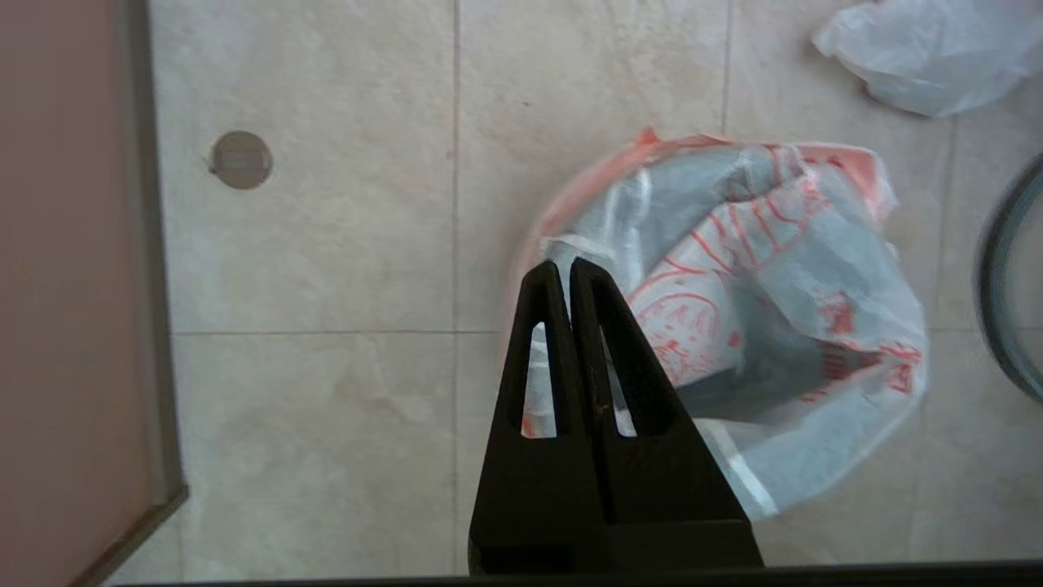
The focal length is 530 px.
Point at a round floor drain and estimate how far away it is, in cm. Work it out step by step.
Pixel: (239, 160)
Edges: (223, 182), (260, 136)
Span in the image = √((260 - 223)² + (182 - 136)²) = 59 px
Real span ≈ 6.2 cm
Depth = focal length × real span / span in the image = 530 × 6.2 / 59 = 55.7 cm
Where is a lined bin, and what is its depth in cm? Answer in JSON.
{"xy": [717, 392], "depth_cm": 43.4}
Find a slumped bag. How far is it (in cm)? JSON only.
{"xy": [937, 48], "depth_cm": 55.2}
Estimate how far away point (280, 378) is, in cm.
59.2
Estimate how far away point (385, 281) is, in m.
0.593
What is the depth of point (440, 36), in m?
0.582
